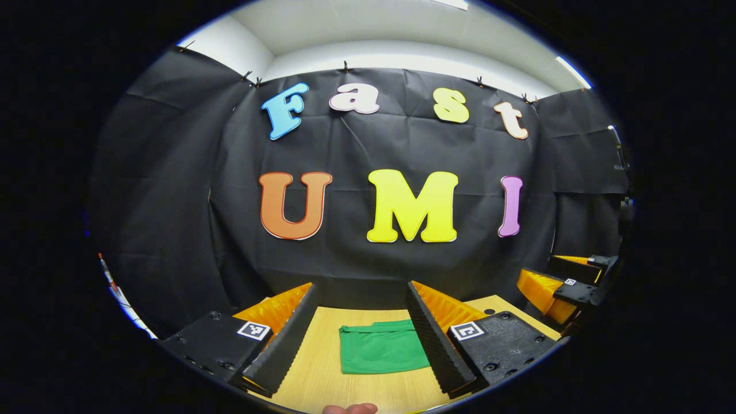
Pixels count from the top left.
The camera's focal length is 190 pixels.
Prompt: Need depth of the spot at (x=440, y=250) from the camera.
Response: 62.7 cm

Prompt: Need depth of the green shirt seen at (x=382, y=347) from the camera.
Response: 38.0 cm

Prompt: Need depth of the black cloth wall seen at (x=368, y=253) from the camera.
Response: 63.3 cm

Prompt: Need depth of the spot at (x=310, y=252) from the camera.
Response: 63.8 cm

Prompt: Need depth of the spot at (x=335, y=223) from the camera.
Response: 64.6 cm

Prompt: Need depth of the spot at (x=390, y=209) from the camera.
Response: 64.1 cm

